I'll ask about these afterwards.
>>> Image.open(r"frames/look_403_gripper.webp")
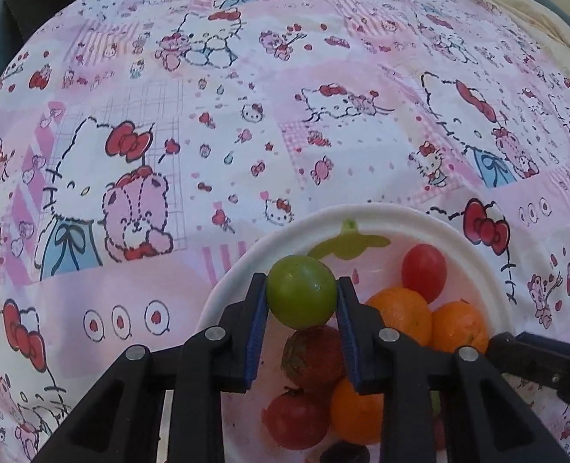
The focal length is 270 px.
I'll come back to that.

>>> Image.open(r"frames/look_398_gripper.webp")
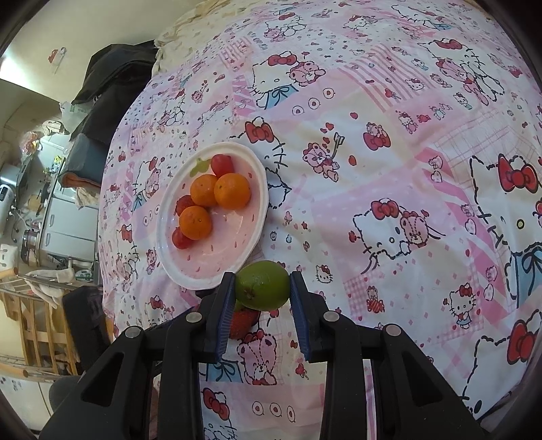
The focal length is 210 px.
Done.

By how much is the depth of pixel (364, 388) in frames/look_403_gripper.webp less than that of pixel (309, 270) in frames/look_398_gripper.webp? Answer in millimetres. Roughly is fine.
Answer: 123 mm
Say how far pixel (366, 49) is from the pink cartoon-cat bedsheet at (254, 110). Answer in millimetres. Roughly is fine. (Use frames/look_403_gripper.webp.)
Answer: 157 mm
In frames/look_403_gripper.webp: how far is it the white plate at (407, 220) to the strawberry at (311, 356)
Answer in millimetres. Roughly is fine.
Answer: 95 mm
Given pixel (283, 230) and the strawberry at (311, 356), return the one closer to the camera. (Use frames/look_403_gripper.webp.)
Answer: the strawberry at (311, 356)
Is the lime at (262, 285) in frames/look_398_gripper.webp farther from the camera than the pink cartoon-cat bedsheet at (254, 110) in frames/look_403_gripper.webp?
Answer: no
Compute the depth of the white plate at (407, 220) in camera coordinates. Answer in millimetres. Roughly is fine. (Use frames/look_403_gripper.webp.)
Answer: 149 mm
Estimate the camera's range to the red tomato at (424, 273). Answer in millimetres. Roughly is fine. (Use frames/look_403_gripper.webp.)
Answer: 133 mm
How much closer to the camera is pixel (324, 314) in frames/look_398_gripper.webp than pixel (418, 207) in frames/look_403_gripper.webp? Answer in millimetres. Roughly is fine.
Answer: 79 mm
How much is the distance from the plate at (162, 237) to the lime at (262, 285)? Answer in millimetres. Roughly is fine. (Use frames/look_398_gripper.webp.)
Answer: 245 mm
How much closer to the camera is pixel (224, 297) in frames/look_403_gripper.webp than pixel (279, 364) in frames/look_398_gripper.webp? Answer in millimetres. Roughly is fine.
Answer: 35 mm
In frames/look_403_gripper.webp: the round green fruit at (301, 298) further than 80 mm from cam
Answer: yes
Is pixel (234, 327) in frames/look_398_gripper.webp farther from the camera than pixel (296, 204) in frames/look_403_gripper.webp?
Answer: yes
